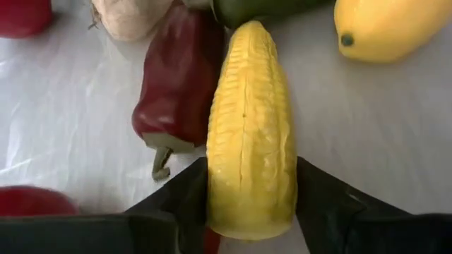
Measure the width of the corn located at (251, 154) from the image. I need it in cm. 3.5 cm
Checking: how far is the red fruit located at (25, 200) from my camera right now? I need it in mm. Approximately 99 mm.
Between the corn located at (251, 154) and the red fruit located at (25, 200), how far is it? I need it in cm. Just about 10.1 cm.
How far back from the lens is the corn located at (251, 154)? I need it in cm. 8.6 cm from the camera.
